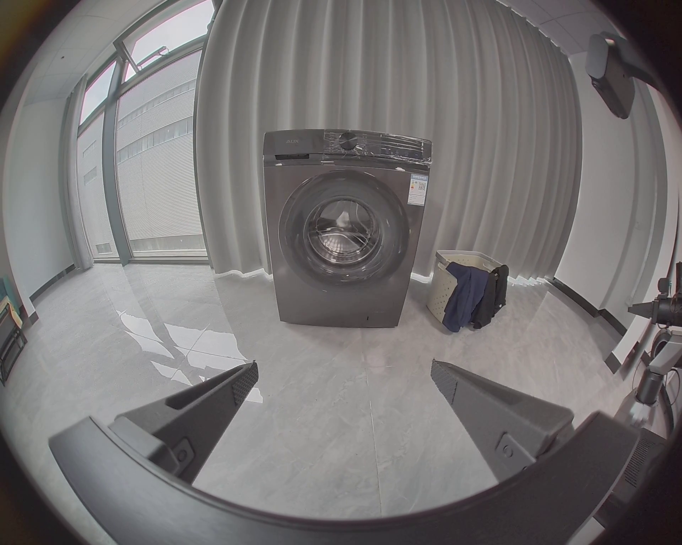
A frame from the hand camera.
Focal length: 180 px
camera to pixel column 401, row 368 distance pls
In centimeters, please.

~69 centimeters

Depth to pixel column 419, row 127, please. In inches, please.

~36 inches

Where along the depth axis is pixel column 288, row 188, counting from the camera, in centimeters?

~61 centimeters

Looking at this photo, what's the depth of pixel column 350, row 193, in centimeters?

~62 centimeters

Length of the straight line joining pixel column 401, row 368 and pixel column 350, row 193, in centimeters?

~71 centimeters

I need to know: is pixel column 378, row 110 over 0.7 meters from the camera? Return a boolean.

True

